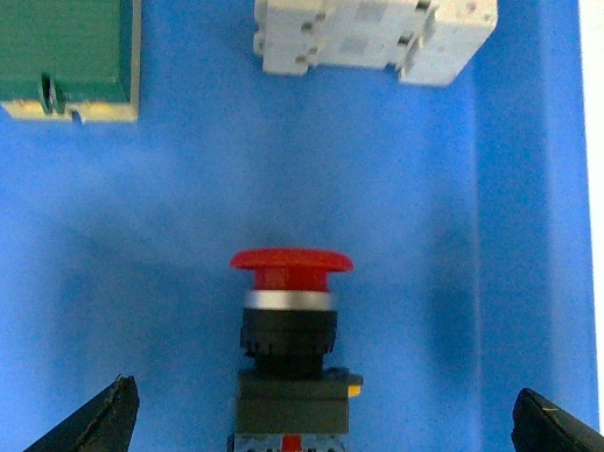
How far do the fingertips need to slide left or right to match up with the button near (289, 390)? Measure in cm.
0.5 centimetres to the left or so.
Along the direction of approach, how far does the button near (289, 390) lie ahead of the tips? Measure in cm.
The button near (289, 390): 1.8 centimetres.
